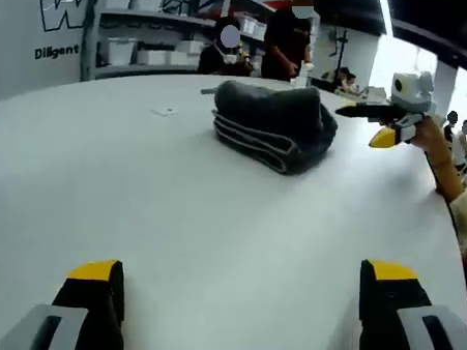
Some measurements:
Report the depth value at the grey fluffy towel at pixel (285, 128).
11.4in
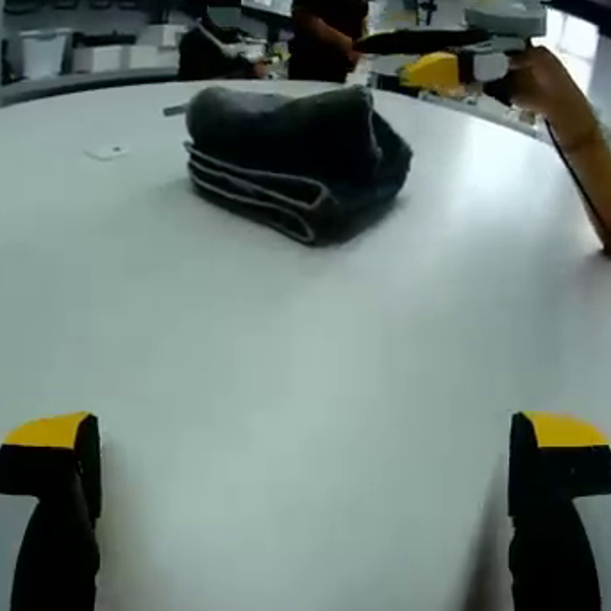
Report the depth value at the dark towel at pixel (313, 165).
11.0in
